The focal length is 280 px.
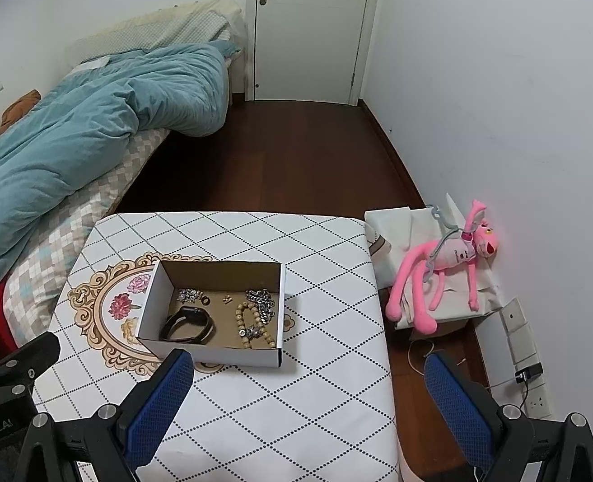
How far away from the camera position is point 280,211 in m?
1.21

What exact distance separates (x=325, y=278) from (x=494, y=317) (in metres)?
0.62

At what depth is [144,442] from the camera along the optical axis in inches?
2.29

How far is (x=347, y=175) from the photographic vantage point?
1434mm

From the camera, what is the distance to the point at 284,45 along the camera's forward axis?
1758 mm

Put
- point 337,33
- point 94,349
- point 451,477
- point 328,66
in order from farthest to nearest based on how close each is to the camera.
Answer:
1. point 328,66
2. point 337,33
3. point 451,477
4. point 94,349

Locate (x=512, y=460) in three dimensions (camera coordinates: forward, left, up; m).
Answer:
(0.036, -0.053, -0.052)

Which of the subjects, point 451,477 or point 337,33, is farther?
point 337,33

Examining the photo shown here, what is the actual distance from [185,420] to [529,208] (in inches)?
33.83

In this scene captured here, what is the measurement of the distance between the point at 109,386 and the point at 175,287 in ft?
0.62

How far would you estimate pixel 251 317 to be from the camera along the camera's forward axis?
381 mm

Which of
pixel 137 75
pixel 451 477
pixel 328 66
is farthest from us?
pixel 328 66

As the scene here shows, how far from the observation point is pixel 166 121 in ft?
2.72

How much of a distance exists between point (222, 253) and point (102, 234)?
283mm

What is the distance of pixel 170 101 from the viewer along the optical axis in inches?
30.48

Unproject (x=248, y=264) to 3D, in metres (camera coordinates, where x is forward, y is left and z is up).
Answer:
(0.364, 0.063, -0.030)

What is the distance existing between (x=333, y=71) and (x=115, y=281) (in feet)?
7.14

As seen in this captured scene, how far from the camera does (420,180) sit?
1214mm

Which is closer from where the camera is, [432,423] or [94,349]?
[94,349]

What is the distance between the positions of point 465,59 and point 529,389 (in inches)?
43.17

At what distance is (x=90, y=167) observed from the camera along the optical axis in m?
0.52

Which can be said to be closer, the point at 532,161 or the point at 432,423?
the point at 532,161

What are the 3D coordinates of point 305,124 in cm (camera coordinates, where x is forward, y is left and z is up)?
(181.4, -5.2, 80.6)
